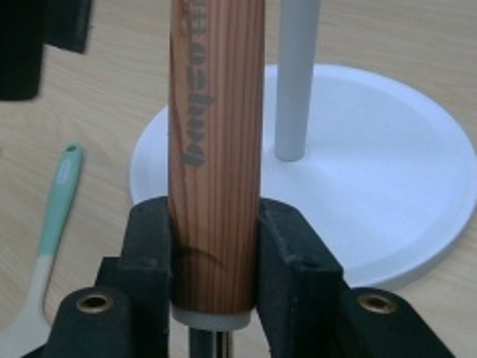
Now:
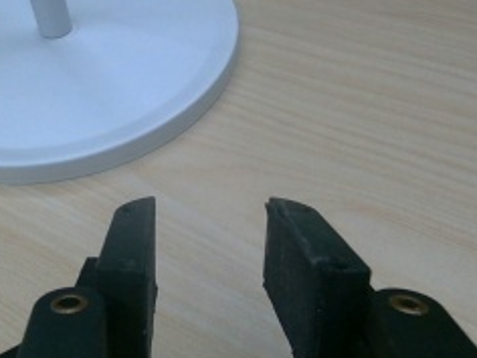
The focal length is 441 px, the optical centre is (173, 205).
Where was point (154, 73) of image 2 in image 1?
[398, 207]
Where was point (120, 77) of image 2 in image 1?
[363, 208]
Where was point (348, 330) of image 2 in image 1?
on the gripper
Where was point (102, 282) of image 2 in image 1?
on the gripper
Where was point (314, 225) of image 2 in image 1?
on the gripper
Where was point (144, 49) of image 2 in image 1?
[382, 179]
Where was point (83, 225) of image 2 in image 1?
out of view
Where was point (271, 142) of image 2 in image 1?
out of view
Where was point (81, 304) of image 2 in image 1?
on the gripper
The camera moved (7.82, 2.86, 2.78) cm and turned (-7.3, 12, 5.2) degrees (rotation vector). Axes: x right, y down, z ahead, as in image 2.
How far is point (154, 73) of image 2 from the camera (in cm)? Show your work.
Match in image 1: (398, 207)
Lens distortion: small
With the camera's turn undone = (398, 207) rotated by (7.3, -12, -5.2) degrees = (290, 137)
Disparity in x = 290 − 154 = 136 px
Pixels from centre = 290 − 173 = 117 px
Depth = (focal length × move right − pixels from centre × move ahead) ÷ disparity = (441 × 7.82 − 117 × 2.78) ÷ 136 = (3448.62 − 325.26) ÷ 136 = 3123.36 ÷ 136 = 23.0 cm
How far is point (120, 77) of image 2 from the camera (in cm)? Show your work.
Match in image 1: (363, 208)
Lens distortion: small
With the camera's turn undone = (363, 208) rotated by (7.3, -12, -5.2) degrees = (259, 141)
Disparity in x = 259 − 120 = 139 px
Pixels from centre = 259 − 173 = 86 px
Depth = (focal length × move right − pixels from centre × move ahead) ÷ disparity = (441 × 7.82 − 86 × 2.78) ÷ 139 = (3448.62 − 239.08) ÷ 139 = 3209.54 ÷ 139 = 23.1 cm
